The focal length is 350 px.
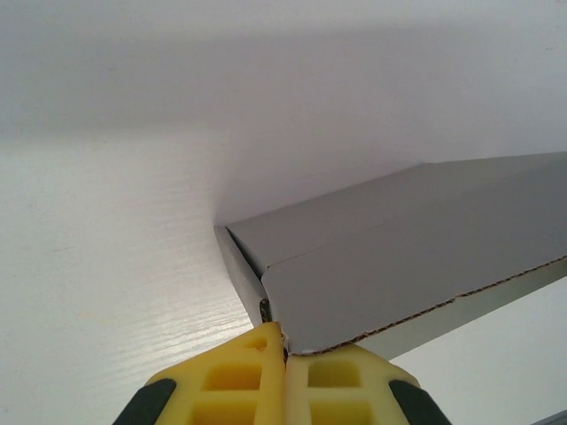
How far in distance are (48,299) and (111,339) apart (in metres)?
0.040

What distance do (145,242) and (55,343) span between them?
0.073 meters

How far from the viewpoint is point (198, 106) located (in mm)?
191

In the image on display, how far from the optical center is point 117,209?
0.612 ft

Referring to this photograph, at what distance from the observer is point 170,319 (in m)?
0.204

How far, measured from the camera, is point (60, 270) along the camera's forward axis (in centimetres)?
18.3

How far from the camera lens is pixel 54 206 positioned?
17.8 centimetres

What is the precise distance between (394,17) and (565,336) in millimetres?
314

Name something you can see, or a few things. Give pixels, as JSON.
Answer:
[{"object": "box", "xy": [399, 257]}]

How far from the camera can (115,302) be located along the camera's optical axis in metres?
0.194

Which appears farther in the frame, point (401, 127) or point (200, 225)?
point (401, 127)

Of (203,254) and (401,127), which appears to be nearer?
(203,254)

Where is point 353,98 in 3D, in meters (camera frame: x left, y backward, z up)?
(-0.046, -0.216, 0.071)

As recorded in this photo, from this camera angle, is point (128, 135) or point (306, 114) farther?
point (306, 114)

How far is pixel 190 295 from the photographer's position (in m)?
0.205

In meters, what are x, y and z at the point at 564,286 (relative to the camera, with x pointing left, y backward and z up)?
(-0.248, -0.300, -0.064)

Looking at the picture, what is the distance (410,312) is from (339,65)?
0.566 ft

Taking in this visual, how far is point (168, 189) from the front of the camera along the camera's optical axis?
193 mm
